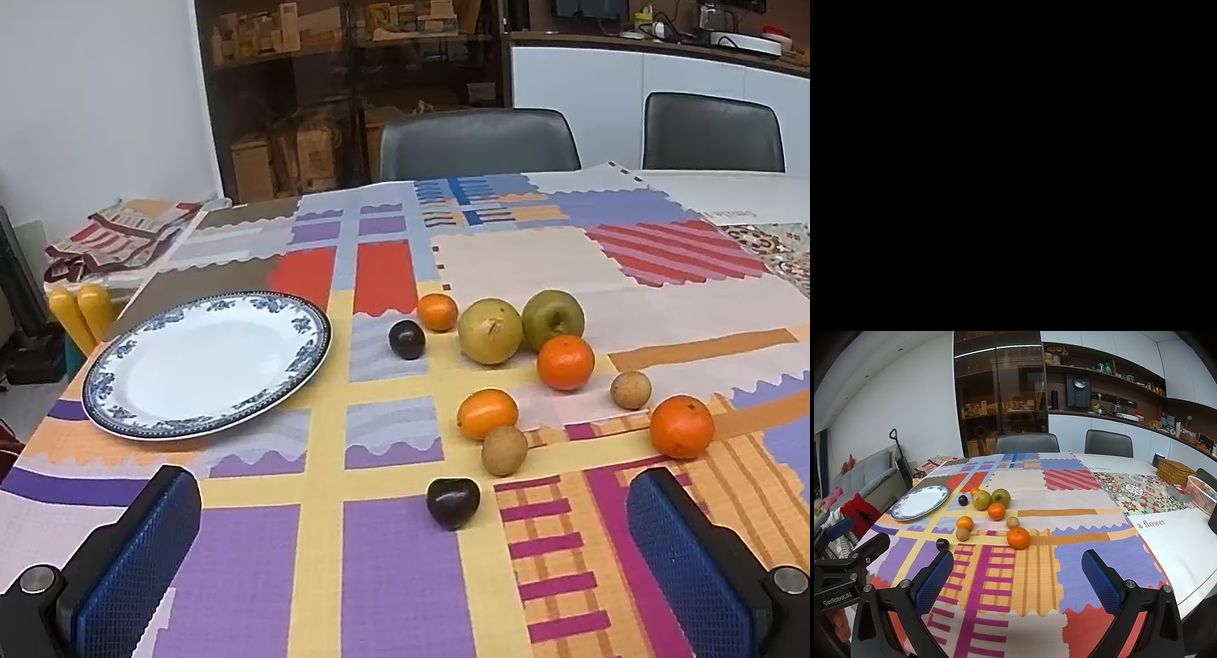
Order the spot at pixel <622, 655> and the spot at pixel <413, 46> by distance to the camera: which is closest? The spot at pixel <622, 655> is in front.
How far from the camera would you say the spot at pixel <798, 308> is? I'd estimate 0.41 m.
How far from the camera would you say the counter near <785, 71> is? 1.20 m or so.
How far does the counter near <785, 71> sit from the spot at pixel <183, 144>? ~2.09 m
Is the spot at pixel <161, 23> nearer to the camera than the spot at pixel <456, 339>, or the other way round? Closer: the spot at pixel <456, 339>
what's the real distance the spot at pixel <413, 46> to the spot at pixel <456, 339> Around 1.23 m, point to point.
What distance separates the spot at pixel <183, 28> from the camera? It's roughly 1.43 m from the lens.
